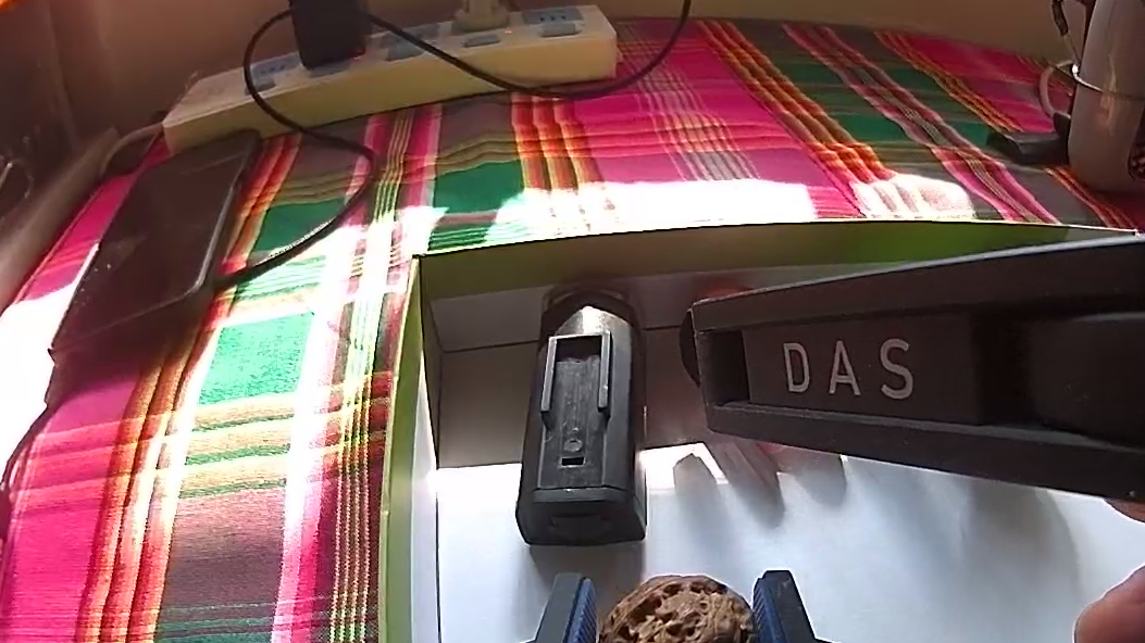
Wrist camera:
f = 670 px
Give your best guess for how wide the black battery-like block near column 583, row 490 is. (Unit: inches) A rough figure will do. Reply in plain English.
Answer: To grasp the black battery-like block near column 583, row 490, the gripper must open about 1 in.
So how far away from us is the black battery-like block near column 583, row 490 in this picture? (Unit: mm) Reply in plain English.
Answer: Looking through the camera, the black battery-like block near column 583, row 490 is about 134 mm away.
